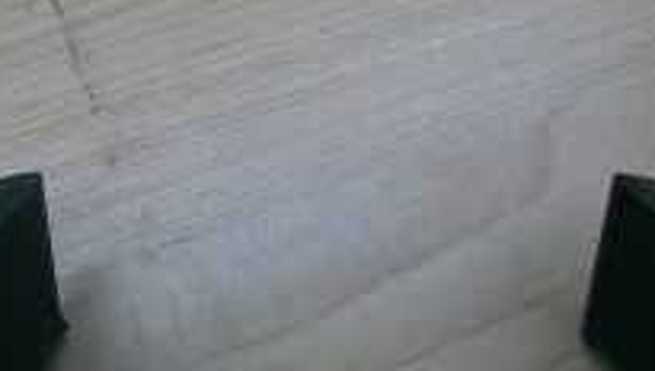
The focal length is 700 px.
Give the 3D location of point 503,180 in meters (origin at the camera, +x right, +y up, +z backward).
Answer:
(0.028, 0.001, -0.115)

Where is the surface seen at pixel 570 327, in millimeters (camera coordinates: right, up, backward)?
(36, -21, -104)

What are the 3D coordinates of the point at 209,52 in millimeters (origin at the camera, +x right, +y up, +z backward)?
(-21, 23, -123)

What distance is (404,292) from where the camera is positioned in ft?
0.342

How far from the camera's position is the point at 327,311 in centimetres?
10.2

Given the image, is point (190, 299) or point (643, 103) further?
point (643, 103)

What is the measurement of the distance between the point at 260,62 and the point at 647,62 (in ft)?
0.224

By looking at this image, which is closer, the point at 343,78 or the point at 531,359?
the point at 531,359

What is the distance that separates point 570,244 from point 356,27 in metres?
0.053

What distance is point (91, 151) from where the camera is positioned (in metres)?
0.112

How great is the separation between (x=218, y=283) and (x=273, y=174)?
20 mm

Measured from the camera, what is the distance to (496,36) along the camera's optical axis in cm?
12.9

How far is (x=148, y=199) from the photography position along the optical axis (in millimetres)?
109

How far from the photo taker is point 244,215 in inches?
4.27

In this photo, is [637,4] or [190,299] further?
[637,4]

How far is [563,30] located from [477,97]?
0.075 ft

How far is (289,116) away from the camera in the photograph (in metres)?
0.118

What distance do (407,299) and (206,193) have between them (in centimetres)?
3.5

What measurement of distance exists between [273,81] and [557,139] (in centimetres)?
4.9

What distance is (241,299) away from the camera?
10.2 cm

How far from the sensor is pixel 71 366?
9.5cm
